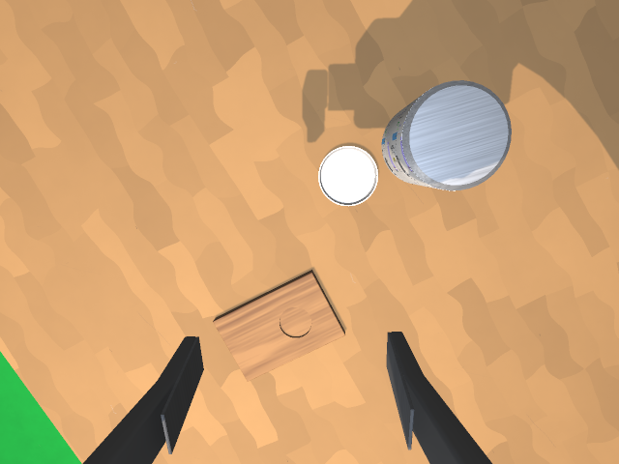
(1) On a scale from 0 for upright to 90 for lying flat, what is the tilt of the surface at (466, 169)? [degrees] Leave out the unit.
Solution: 90
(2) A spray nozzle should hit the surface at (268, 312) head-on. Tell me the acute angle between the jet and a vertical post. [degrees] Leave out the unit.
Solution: 0
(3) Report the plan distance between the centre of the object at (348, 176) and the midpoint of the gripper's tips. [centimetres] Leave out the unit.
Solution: 7
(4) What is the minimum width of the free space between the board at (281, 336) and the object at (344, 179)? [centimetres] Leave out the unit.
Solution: 7
